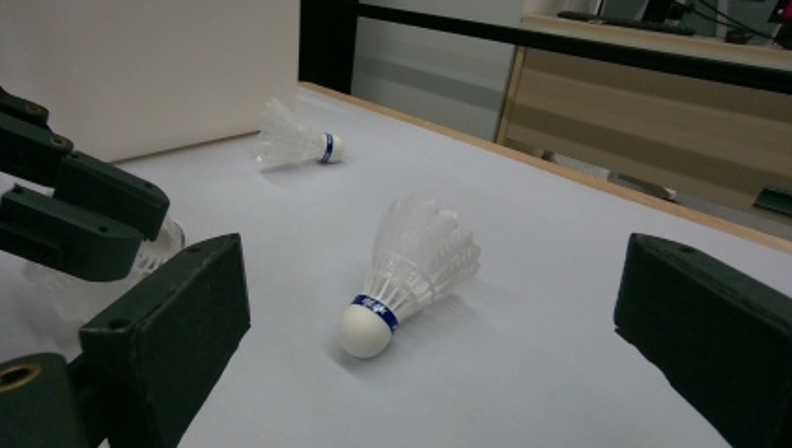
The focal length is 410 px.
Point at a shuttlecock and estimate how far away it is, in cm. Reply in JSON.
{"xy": [424, 258], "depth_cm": 20.2}
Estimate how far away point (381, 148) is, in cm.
44.4
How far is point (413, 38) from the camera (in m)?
1.614
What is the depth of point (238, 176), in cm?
34.9
